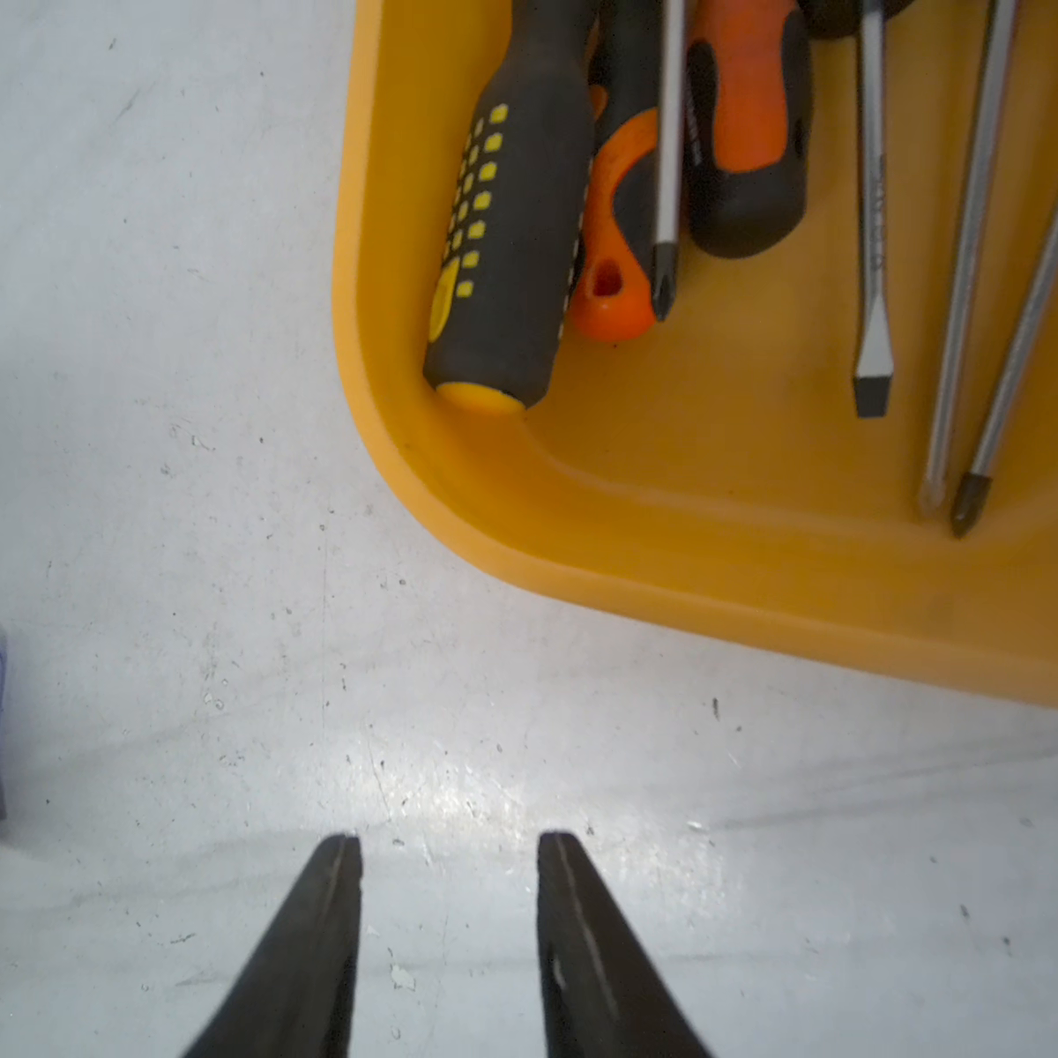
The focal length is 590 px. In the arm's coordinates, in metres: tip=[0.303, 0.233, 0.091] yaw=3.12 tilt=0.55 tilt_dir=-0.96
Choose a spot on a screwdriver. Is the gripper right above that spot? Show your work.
Screwdriver: at (514, 226)
Spot straight below the gripper: (547, 716)
Offset right in the picture ≈ 0.002 m
Offset up in the picture ≈ 0.105 m
Picture right, in the arm's axes = (cos(yaw), sin(yaw)) = (cos(3.12), sin(3.12)) = (-1.000, 0.022)
Picture up, in the arm's axes = (-sin(yaw), cos(yaw)) = (-0.022, -1.000)
Move = offset right × picture right + offset up × picture up = 0.002 × (-1.000, 0.022) + 0.105 × (-0.022, -1.000) = (-0.004, -0.105) m
New position = tip + move = (0.303, 0.233) + (-0.004, -0.105) = (0.299, 0.128) m
Length of the move = √((-0.004)² + (-0.105)²) = 0.105 m
Lined up (within 0.02 m)? 0.105 ≥ 0.02, so no
